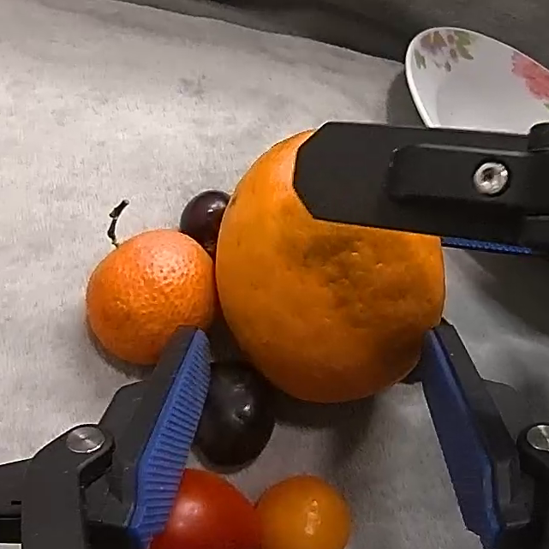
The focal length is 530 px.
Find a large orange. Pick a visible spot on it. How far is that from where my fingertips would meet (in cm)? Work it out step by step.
Where the fingertips would meet: at (315, 339), depth ≈ 13.1 cm
Large orange: at (333, 311), depth ≈ 11.1 cm
Ahead = object depth − fingertip depth = 11.1 − 13.1 = -2.0 cm
Right of the fingertips ≈ 0.4 cm
Down from the fingertips ≈ -1.1 cm
Distance = √(ahead² + right² + down²) = √((-2.0)² + 0.4² + (-1.1)²) = 2.3 cm
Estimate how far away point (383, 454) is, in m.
0.145
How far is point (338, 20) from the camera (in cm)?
28.3
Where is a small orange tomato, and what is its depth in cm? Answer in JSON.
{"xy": [305, 516], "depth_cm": 10.8}
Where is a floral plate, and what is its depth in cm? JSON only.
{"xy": [466, 79], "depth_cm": 29.3}
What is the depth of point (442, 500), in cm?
14.0
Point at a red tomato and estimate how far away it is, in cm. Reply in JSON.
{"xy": [209, 543], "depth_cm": 9.1}
